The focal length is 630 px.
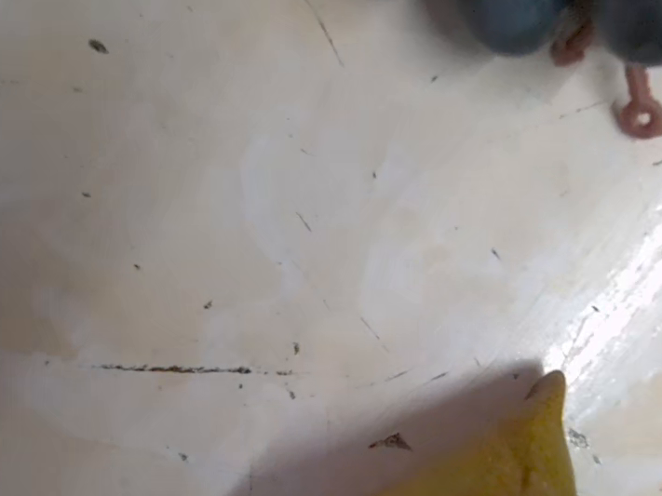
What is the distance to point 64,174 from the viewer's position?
0.384 feet

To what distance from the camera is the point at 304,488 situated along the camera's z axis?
0.113 metres

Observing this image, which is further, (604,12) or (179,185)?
(179,185)

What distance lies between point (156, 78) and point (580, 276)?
8.2cm

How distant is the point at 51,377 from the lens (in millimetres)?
115

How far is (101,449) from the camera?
0.114 m

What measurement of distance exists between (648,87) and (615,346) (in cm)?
4.4

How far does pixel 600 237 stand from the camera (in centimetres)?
11.4

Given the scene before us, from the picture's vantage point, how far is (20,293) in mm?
116

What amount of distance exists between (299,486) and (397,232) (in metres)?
0.047

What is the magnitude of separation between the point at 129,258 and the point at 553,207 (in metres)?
0.076

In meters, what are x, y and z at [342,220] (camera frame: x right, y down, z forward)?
(0.003, -0.004, 0.115)

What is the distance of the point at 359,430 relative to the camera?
0.113 meters

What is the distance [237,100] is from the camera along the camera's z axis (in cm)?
11.7

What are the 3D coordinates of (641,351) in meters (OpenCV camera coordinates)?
(0.060, 0.019, 0.113)

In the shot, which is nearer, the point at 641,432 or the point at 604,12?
the point at 604,12

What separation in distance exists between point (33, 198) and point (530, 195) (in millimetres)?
86

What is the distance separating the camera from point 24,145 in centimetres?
11.7

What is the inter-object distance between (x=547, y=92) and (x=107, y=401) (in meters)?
0.095

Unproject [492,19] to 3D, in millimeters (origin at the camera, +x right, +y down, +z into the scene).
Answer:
(25, -31, 97)
